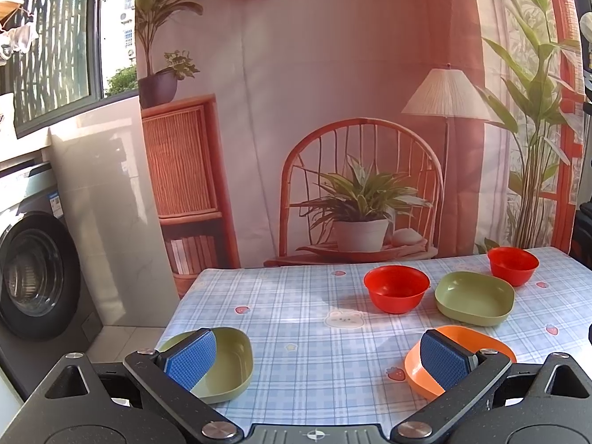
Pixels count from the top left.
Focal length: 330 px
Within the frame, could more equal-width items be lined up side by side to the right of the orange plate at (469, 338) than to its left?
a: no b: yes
a: no
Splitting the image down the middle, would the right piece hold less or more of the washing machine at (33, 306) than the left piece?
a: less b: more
a: less
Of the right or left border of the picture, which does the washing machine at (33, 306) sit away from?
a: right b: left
a: right
